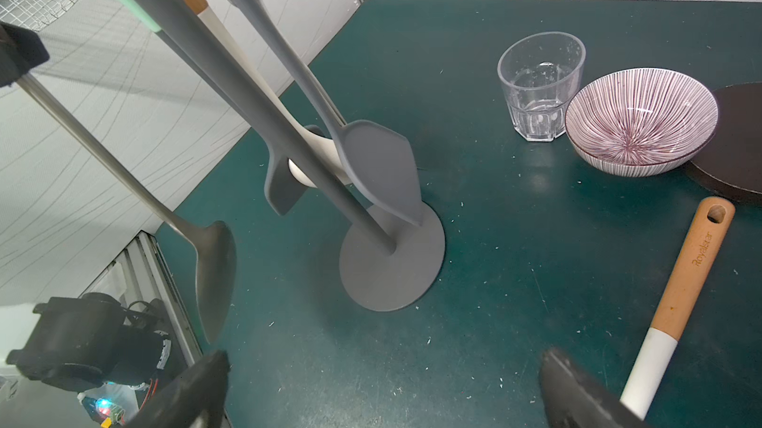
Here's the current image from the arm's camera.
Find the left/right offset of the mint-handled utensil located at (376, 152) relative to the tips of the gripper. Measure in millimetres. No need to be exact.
Left 5 millimeters
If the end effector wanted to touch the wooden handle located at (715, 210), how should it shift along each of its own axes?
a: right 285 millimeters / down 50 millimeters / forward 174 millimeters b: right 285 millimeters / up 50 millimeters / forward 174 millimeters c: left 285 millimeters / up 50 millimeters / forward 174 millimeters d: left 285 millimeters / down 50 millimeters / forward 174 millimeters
a
